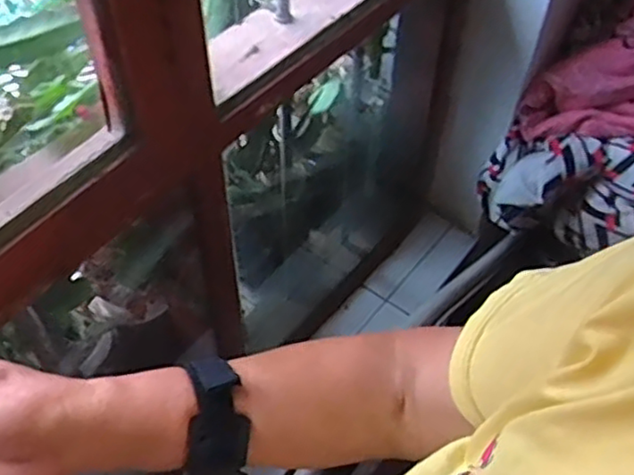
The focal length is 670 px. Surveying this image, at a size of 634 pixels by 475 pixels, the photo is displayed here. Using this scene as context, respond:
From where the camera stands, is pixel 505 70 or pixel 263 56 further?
pixel 505 70

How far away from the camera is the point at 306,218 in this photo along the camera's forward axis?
42.69 inches

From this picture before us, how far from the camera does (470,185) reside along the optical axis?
3.437ft

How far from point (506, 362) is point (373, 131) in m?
0.706

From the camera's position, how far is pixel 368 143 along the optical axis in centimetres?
102.3

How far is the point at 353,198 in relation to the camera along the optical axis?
3.532ft

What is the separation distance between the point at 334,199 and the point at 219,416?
0.698 metres

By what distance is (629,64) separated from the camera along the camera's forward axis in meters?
0.813

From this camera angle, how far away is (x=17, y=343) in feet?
2.051

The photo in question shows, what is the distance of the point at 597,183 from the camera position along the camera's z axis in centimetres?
84.6

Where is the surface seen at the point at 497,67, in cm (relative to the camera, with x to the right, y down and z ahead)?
(24.0, -22.6, 88.3)

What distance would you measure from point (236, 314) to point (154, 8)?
0.403m

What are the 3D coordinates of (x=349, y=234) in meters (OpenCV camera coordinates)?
(0.050, -0.005, 1.032)

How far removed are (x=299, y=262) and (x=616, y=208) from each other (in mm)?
445

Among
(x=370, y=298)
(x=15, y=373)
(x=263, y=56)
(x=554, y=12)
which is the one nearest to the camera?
(x=15, y=373)

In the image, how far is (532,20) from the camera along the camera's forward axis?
0.842m

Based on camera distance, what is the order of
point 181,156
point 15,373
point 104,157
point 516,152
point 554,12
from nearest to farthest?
point 15,373
point 104,157
point 181,156
point 554,12
point 516,152

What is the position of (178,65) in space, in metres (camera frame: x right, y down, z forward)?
(-0.095, -0.118, 0.460)

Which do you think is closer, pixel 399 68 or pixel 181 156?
pixel 181 156

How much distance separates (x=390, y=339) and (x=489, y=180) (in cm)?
53.1

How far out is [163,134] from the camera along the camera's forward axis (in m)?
0.485

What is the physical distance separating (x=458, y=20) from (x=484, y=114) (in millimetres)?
172

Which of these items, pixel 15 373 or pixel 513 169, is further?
pixel 513 169
